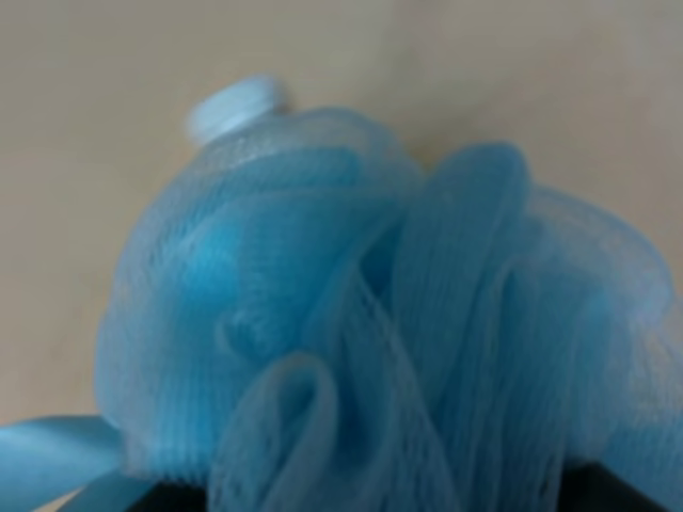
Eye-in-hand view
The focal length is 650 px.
> What distance is the spot at pixel <68, 94> from the camera at?
[A] 27.4cm [B] 15.5cm [C] 48.6cm
[A]
> What's the camera depth reading for the spot at pixel <26, 203>?
[A] 26.7cm [B] 15.1cm
[A]
> The spot at pixel <58, 378> — depth?
[A] 47.4cm [B] 82.8cm [C] 27.2cm
[C]
> How far away from the viewer does the spot at pixel <134, 206> sit?
[A] 53.9cm [B] 28.3cm
[B]
> Not the pixel distance, the real one: how far is the spot at pixel <26, 203> from the spot at pixel <64, 291>?
[A] 3.9cm [B] 2.3cm [C] 6.8cm
[A]
